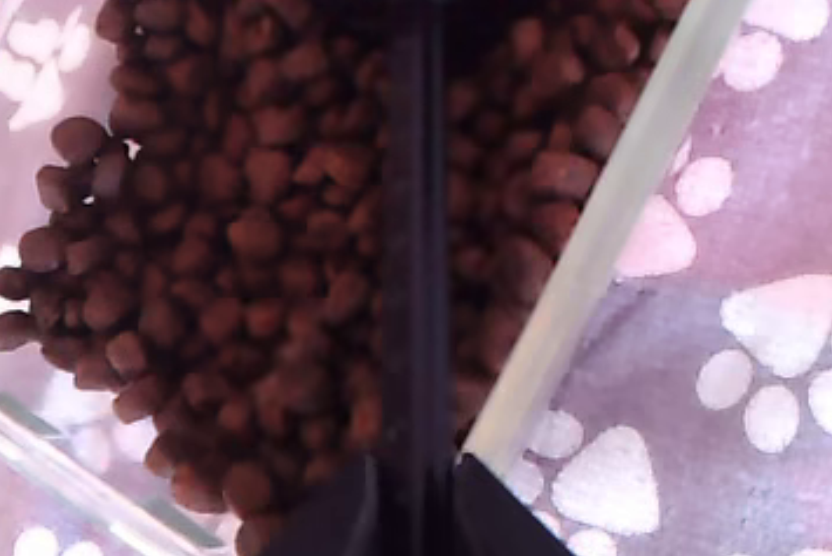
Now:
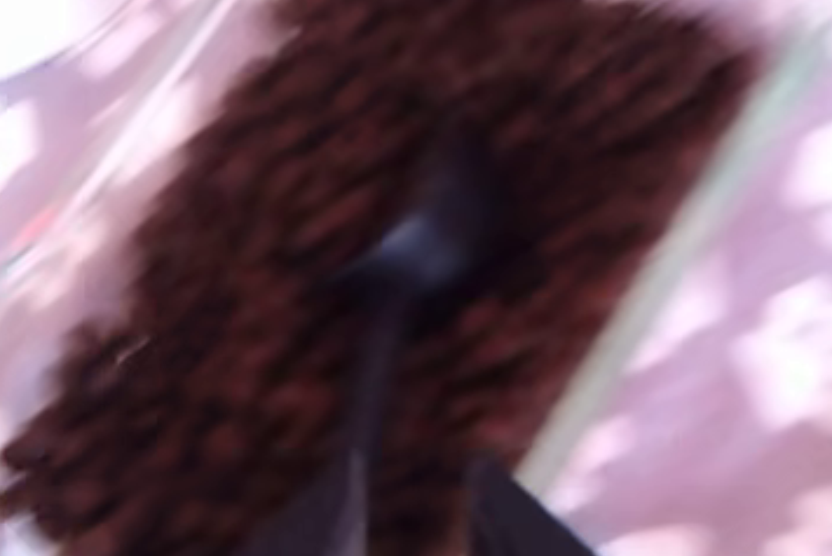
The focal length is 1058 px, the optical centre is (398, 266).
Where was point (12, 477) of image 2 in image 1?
[18, 296]
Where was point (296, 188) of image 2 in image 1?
out of view
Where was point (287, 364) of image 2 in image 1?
[306, 133]
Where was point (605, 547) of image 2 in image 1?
[713, 306]
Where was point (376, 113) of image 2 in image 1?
out of view
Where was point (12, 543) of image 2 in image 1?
[57, 377]
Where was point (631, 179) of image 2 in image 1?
out of view
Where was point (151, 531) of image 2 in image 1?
[178, 339]
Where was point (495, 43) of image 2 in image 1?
out of view
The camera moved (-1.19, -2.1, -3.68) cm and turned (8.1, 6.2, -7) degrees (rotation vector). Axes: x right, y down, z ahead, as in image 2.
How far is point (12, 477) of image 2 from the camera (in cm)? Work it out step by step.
Same point in image 1: (18, 296)
Lens distortion: small
Without the rotation = (18, 296) rotated by (-8.1, -6.2, 7) degrees = (-132, 395)
Parallax in x = -132 - 12 = -144 px
Pixels from centre = -132 - 398 = -530 px
Depth = (focal length · move right - pixels from centre · move ahead) / parallax = (1058 · (-1.19) - (-530) · (-3.68)) / (-144) = (-1259.02 - 1950.4) / (-144) = -3209.42 / (-144) = 22.3 cm
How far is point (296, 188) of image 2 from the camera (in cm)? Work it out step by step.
Same point in image 1: out of view, so can't triangulate
Depth ≈ 23.0 cm
